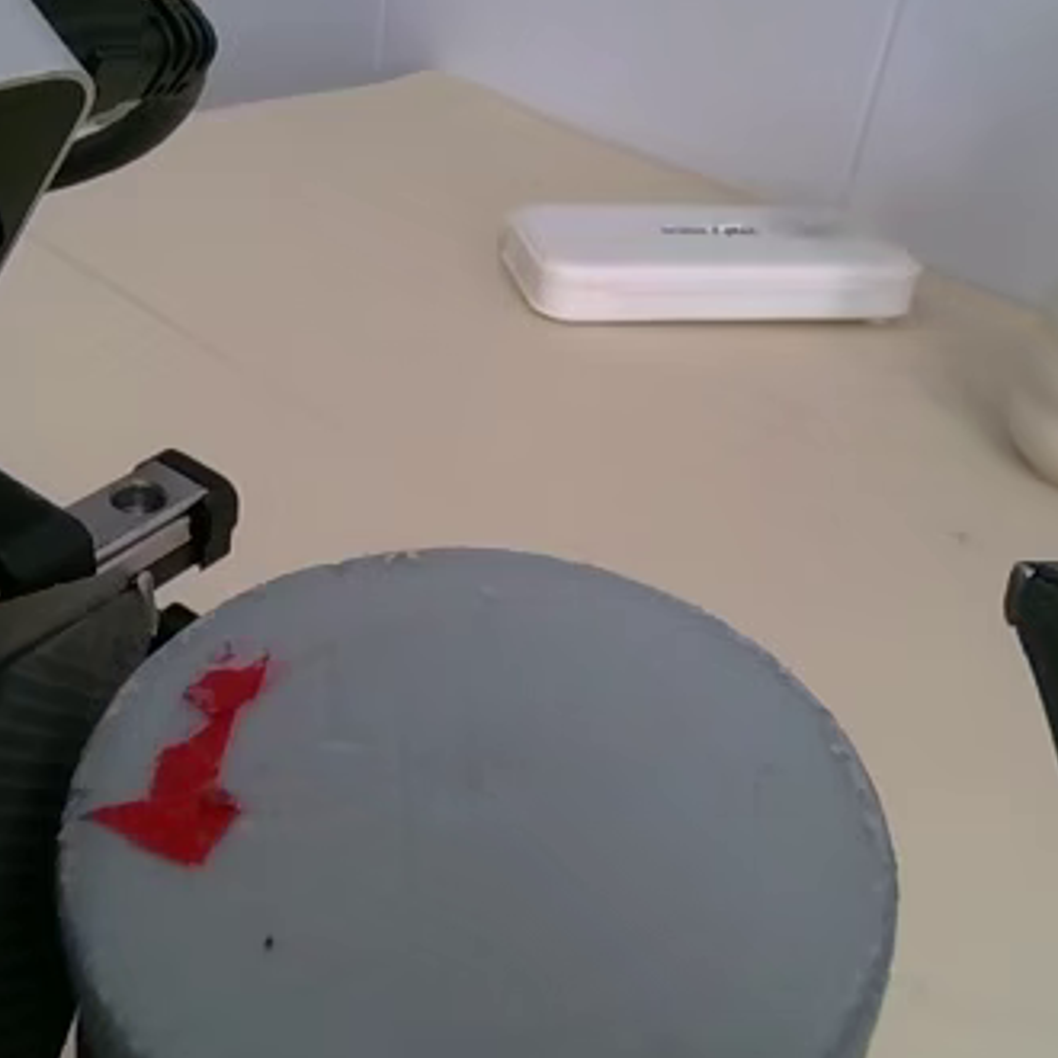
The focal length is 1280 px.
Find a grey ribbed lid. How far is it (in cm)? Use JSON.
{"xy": [508, 998], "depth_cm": 6.4}
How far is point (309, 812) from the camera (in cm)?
7.1
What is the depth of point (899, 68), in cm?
69.0
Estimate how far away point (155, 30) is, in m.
0.133
